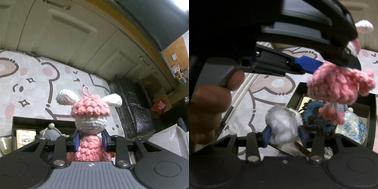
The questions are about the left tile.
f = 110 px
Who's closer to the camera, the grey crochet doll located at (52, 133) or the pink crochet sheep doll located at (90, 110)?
the pink crochet sheep doll

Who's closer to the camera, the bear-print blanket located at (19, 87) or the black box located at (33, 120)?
the black box

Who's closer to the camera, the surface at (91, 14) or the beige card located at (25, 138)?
the beige card located at (25, 138)

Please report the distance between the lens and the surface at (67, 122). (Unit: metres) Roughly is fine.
0.27 m

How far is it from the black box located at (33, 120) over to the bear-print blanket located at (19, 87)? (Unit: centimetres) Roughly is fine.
15 cm

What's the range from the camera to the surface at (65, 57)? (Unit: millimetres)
473 mm

